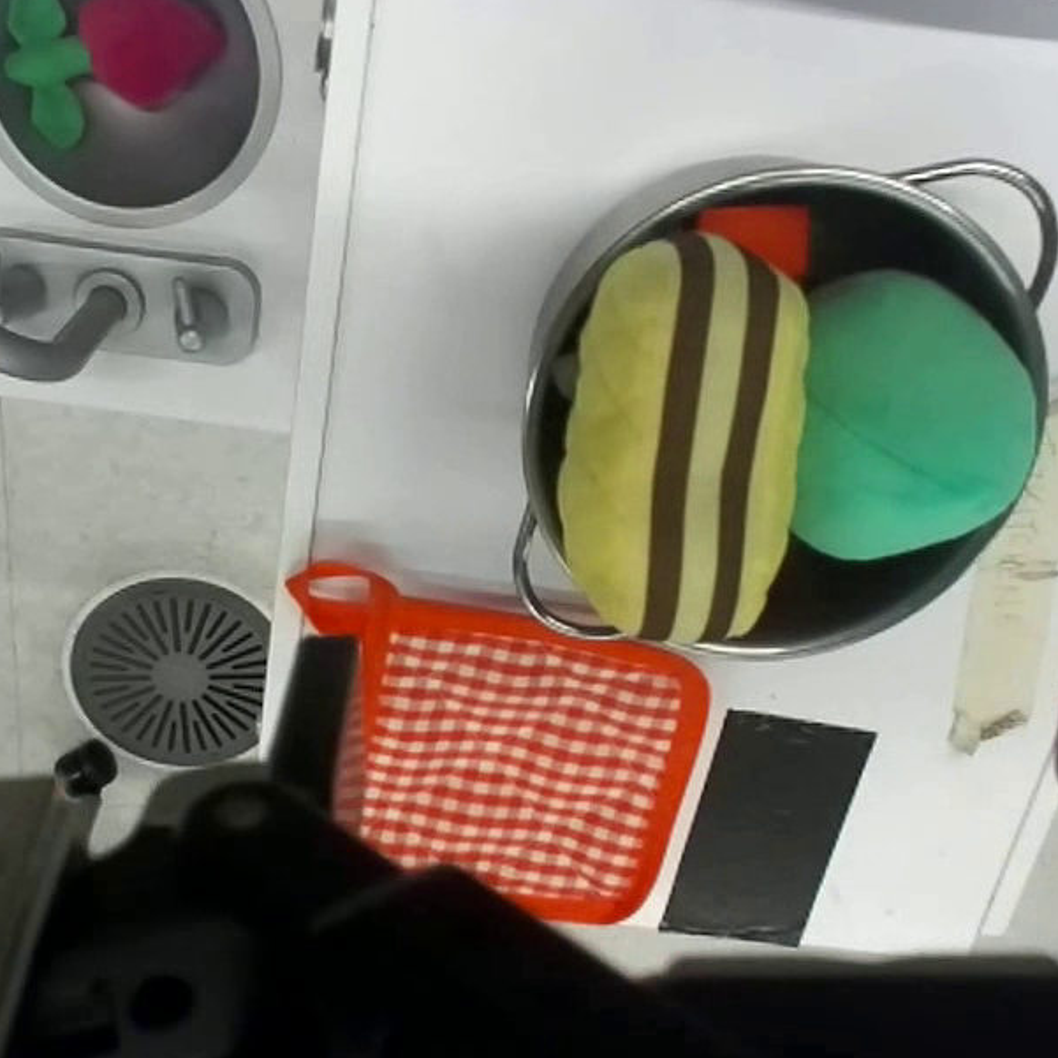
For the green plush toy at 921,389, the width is 52 millimetres.
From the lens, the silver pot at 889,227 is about 297 millimetres away.
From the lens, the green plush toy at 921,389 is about 284 millimetres away.
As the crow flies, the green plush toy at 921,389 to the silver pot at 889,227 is 41 millimetres.
